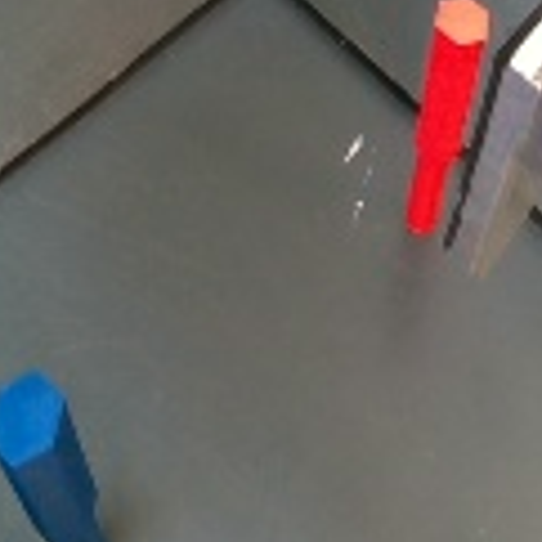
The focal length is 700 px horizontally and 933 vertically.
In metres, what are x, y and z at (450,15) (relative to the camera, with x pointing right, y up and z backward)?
(0.070, 0.075, -0.269)

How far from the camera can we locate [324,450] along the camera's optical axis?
305mm

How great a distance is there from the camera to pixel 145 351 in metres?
0.325

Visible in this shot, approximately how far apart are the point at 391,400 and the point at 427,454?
23 mm

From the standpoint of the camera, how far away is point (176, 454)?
0.998 feet

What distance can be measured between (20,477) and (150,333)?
0.130 metres

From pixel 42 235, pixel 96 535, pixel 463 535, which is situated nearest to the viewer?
pixel 96 535

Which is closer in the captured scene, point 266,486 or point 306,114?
point 266,486

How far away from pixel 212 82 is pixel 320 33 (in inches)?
2.76

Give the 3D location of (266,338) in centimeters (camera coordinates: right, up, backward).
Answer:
(-0.2, -2.3, -32.7)

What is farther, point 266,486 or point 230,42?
point 230,42

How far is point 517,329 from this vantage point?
0.327 metres

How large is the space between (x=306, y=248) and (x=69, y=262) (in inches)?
4.59

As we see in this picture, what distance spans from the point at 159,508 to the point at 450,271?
0.159m

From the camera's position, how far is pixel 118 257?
347 mm

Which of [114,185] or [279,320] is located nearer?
[279,320]

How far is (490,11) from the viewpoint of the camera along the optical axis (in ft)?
1.166

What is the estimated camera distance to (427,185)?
32.7 centimetres

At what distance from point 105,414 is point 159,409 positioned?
2.4cm

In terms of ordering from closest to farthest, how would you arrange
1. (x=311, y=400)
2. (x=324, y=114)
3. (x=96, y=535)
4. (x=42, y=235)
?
(x=96, y=535) → (x=311, y=400) → (x=42, y=235) → (x=324, y=114)

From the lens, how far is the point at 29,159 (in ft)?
1.227

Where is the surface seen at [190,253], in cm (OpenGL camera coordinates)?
(-4.0, 0.7, -34.8)

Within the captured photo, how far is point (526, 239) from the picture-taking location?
1.143ft
